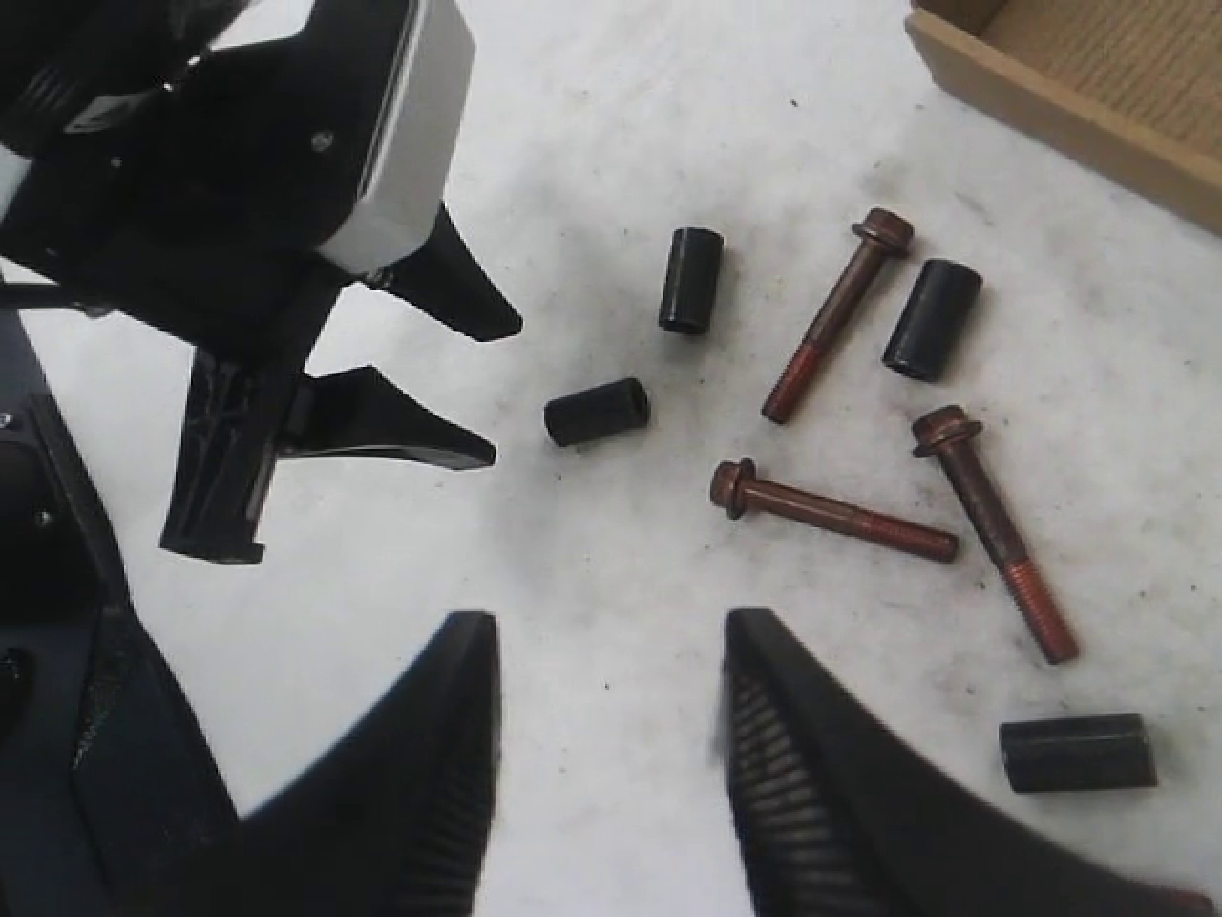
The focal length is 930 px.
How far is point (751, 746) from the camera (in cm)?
10.2
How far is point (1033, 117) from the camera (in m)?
0.270
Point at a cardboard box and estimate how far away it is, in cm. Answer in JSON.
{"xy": [1114, 81], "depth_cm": 27.8}
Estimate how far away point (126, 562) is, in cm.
44.2
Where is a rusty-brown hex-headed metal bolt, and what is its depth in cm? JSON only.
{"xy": [944, 434], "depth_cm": 26.4}
